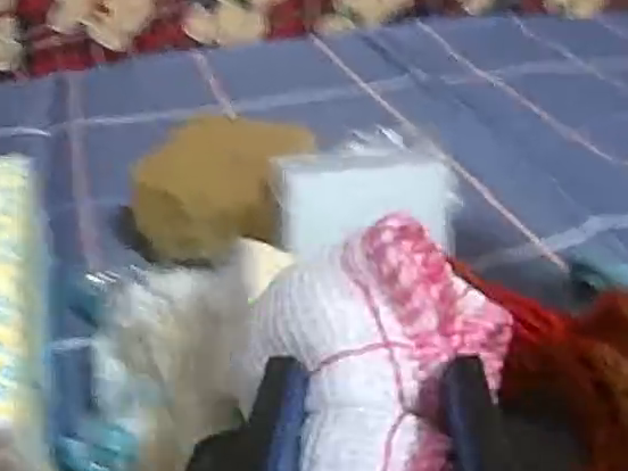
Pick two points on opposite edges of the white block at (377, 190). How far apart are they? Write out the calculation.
Real span ≈ 6.3 cm
Edge pixels: (274, 198), (457, 184)
Apparent span = √((457 - 274)² + (198 - 184)²) = 184 px
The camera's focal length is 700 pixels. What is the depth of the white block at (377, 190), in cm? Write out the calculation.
Distance = focal length × real span / apparent span = 700 × 6.3 / 184 = 24.0 cm
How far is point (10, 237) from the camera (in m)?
0.189
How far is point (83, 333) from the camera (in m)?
0.224
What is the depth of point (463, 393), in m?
0.106
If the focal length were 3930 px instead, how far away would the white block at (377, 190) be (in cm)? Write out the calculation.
Distance = focal length × real span / apparent span = 3930 × 6.3 / 184 = 134.6 cm
